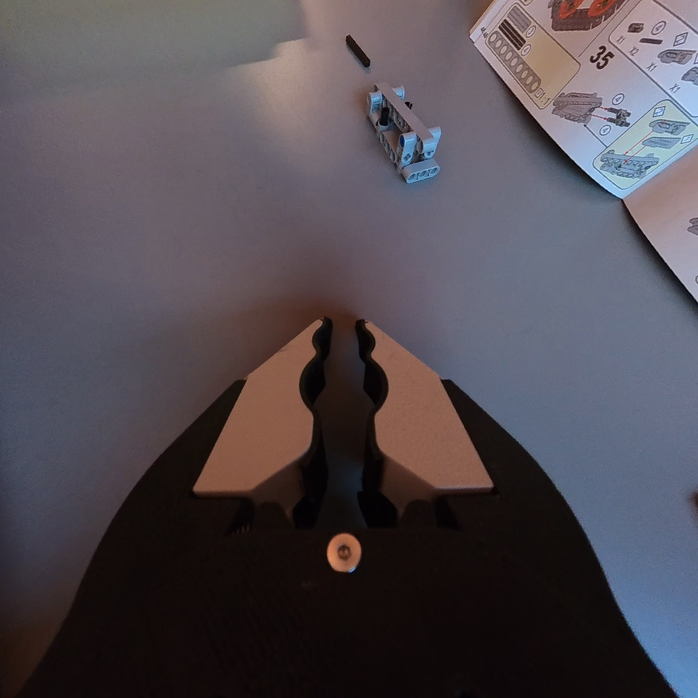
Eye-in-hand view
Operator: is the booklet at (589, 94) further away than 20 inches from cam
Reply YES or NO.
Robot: NO
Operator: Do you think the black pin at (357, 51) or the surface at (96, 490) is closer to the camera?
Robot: the surface at (96, 490)
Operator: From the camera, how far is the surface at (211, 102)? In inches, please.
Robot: 7.7 inches
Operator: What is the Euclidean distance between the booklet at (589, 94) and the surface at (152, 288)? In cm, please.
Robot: 27.8 centimeters
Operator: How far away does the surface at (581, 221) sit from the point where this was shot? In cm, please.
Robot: 18.8 centimeters
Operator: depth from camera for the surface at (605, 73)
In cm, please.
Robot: 17.0 centimeters
